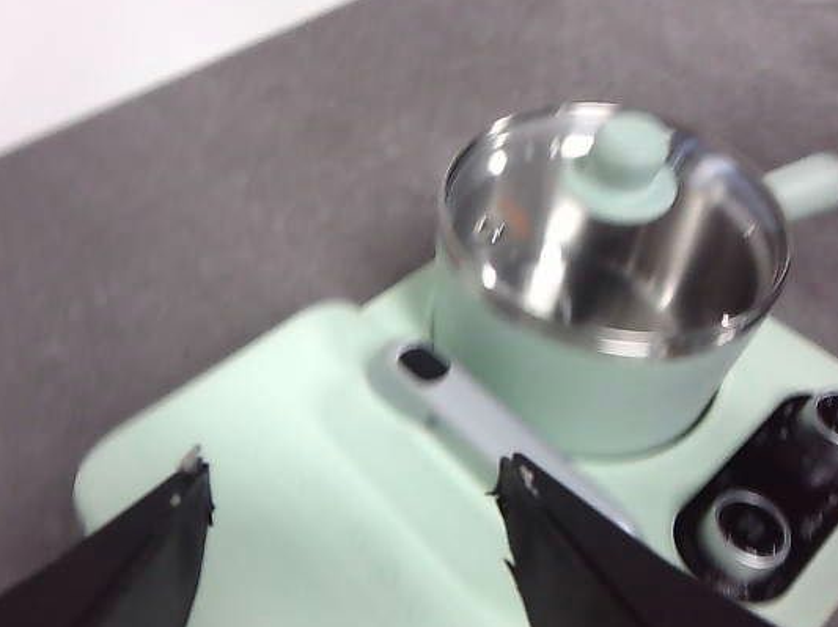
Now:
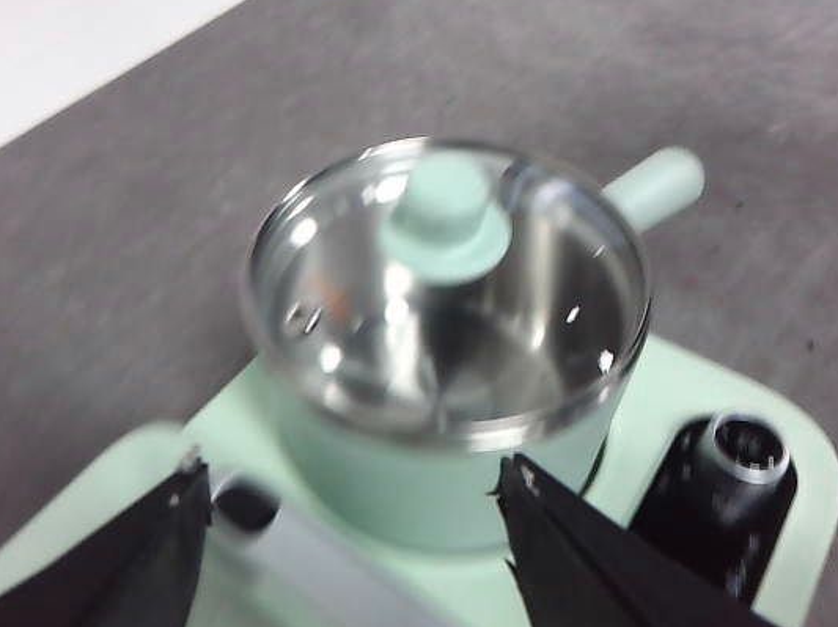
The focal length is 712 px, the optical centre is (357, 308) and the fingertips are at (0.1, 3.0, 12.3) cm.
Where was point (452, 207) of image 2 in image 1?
[635, 157]
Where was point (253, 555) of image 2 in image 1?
[430, 397]
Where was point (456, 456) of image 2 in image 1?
[596, 354]
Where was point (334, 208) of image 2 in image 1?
[523, 149]
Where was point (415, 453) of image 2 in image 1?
[564, 345]
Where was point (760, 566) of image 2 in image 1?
[835, 517]
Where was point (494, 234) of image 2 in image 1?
[662, 191]
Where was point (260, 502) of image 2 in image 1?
[436, 360]
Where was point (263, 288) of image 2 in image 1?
[454, 201]
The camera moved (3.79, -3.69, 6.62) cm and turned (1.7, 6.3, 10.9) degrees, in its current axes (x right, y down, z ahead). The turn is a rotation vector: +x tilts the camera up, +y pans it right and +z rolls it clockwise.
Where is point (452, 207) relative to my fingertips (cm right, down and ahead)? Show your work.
Match in image 1: (635, 157)
Lens distortion: small
Corrected for the turn = (635, 157) rotated by (-1.7, -6.3, -10.9) degrees = (517, 143)
Disparity in x = 517 - 452 = 65 px
Pixels from centre = 517 - 357 = 160 px
Depth = (focal length * move right - pixels from centre * move ahead) / disparity = (712 * 3.79 - 160 * 6.62) / 65 = (2698.48 - 1059.2) / 65 = 1639.28 / 65 = 25.2 cm
Right of the camera = (x - centre x) * depth / focal length = (452 - 357) * 25.2 / 712 = 3.4 cm
Down from the camera = (y - centre y) * depth / focal length = (207 - 308) * 25.2 / 712 = -3.6 cm
From the fingertips = (right, down, depth) - fingertips = (3.4, -3.6, 25.2) - (0.1, 3.0, 12.3) = (3.3, -6.6, 12.9) cm
If I closed now, would that point be between the fingertips? no
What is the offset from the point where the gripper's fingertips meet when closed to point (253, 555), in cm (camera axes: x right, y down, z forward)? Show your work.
Match in image 1: (430, 397)
Lens distortion: small
Corrected for the turn = (430, 397) rotated by (-1.7, -6.3, -10.9) degrees = (370, 410)
Disparity in y = 410 - 555 = -145 px
Pixels from centre = 410 - 308 = 102 px
Depth = (focal length * move down - pixels from centre * move ahead) / disparity = (712 * (-3.69) - 102 * 6.62) / (-145) = (-2627.28 - 675.24) / (-145) = -3302.52 / (-145) = 22.8 cm
Right of the camera = (x - centre x) * depth / focal length = (253 - 357) * 22.8 / 712 = -3.3 cm
Down from the camera = (y - centre y) * depth / focal length = (555 - 308) * 22.8 / 712 = 7.9 cm
From the fingertips = (right, down, depth) - fingertips = (-3.3, 7.9, 22.8) - (0.1, 3.0, 12.3) = (-3.4, 4.9, 10.5) cm
If I closed now, would that point be between the fingertips? no
